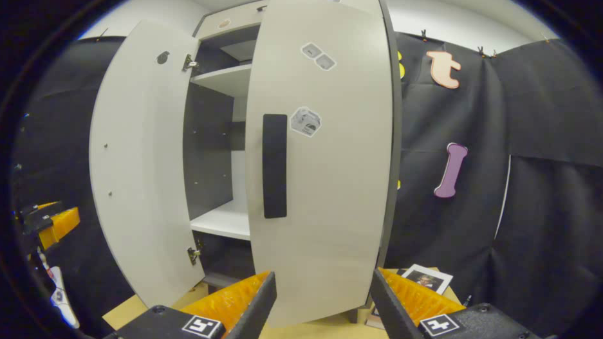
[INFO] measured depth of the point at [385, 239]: 35 centimeters.
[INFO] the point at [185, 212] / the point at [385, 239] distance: 49 centimeters.
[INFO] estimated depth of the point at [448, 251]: 76 centimeters.
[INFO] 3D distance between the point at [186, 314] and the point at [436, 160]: 98 centimeters.
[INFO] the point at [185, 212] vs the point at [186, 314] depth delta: 41 centimeters.
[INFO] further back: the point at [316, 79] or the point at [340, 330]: The point at [340, 330].
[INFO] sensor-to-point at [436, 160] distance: 78 centimeters.
